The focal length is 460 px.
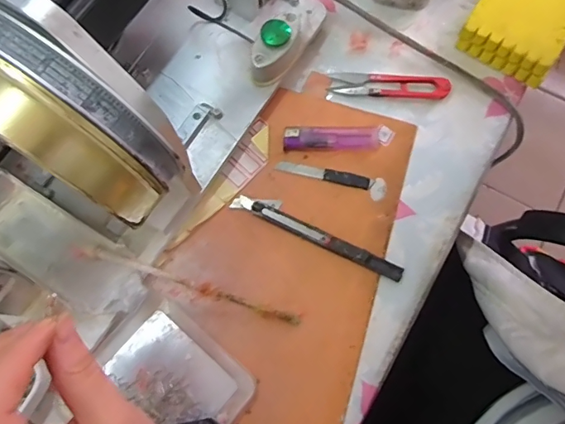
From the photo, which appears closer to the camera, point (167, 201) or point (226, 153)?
point (167, 201)

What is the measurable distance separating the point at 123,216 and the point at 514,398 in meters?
0.324

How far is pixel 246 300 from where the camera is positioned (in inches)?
13.53

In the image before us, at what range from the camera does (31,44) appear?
0.181 meters

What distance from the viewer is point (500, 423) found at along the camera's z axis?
1.150 feet

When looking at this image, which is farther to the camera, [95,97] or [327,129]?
[327,129]

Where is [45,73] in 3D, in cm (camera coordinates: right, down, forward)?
(-9.2, -5.4, 18.0)

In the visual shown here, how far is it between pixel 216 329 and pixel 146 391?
0.213ft

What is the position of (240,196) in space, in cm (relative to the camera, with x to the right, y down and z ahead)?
(-3.4, -1.2, 37.2)

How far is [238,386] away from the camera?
334mm

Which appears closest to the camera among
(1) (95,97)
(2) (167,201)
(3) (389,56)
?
(1) (95,97)

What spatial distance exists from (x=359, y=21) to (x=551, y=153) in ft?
3.888

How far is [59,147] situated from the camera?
7.72 inches

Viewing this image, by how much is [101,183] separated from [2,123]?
0.045 meters

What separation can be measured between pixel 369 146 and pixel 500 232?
0.252 meters

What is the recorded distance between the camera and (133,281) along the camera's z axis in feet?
1.098

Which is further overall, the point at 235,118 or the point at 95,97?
the point at 235,118

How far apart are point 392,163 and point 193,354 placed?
217 mm

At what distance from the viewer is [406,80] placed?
39.6cm

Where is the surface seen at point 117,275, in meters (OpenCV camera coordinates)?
(-0.121, 0.047, 0.341)

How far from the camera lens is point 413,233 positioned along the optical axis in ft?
1.197

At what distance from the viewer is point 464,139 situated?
1.260ft

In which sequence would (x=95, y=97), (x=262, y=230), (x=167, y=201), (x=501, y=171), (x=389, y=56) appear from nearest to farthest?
1. (x=95, y=97)
2. (x=167, y=201)
3. (x=262, y=230)
4. (x=389, y=56)
5. (x=501, y=171)
